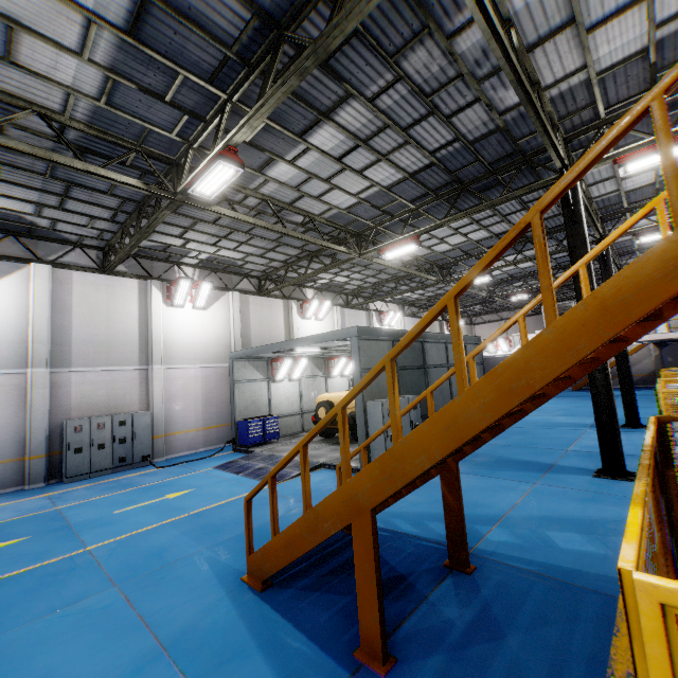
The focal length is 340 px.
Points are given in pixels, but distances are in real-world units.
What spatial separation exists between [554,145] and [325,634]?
34.1 ft

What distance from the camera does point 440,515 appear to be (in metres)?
7.03

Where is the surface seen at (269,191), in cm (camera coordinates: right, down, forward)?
(-227, -483, 1107)

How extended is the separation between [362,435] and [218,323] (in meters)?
10.8

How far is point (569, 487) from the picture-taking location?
799 cm

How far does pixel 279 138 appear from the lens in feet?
28.5

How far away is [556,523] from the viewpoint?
6.28 m

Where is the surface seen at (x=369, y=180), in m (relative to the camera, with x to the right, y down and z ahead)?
(0.96, -5.03, 10.77)

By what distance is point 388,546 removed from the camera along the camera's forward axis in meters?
5.94

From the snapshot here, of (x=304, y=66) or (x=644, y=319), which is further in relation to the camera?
(x=304, y=66)

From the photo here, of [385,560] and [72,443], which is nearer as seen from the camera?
[385,560]

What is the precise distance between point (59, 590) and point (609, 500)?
404 inches

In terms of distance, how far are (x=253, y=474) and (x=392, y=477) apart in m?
8.97

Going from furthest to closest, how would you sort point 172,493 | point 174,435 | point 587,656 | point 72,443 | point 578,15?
point 174,435, point 72,443, point 172,493, point 578,15, point 587,656

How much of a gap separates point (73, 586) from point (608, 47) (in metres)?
13.9

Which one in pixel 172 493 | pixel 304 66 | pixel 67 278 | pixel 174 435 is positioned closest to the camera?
pixel 304 66

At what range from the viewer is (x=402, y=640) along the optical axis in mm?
3830

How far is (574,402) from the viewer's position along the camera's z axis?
23.8 m

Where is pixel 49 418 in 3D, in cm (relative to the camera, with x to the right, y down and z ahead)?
(-1056, 291, 1235)

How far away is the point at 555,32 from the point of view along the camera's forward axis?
639 cm

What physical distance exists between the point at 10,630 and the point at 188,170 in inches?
369

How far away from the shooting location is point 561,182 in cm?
252
